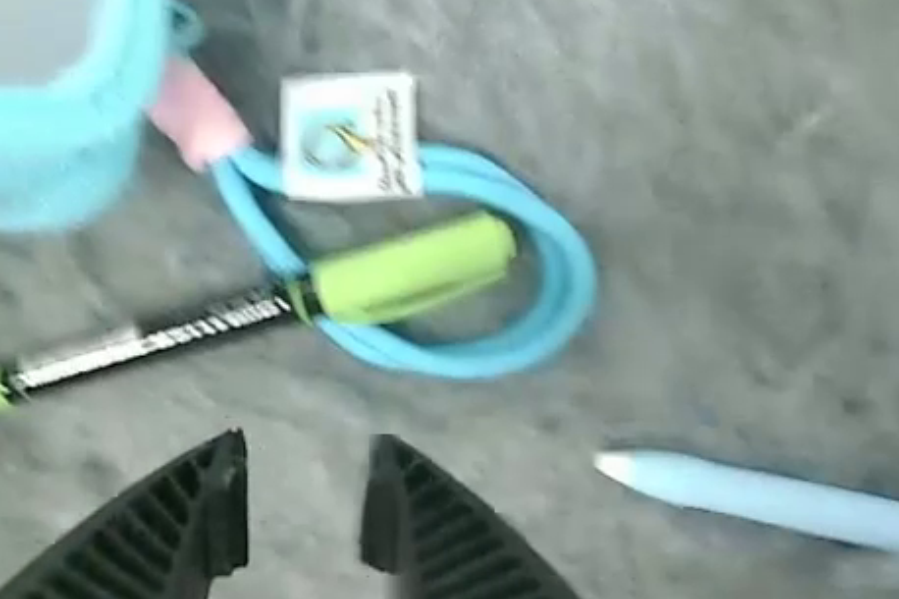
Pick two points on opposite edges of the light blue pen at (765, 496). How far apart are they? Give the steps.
Physical size ≈ 1.1 cm
Edges: (760, 523), (771, 473)
Size in pixels = √((771 - 760)² + (523 - 473)²) = 51 px
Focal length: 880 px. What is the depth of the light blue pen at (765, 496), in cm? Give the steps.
Distance = focal length · physical size / size in pixels = 880 · 1.1 / 51 = 19.0 cm
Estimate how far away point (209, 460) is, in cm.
12.6
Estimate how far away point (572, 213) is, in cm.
20.0
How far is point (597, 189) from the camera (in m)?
0.199
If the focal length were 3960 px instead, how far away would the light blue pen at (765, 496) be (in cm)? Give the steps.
Distance = focal length · physical size / size in pixels = 3960 · 1.1 / 51 = 85.4 cm
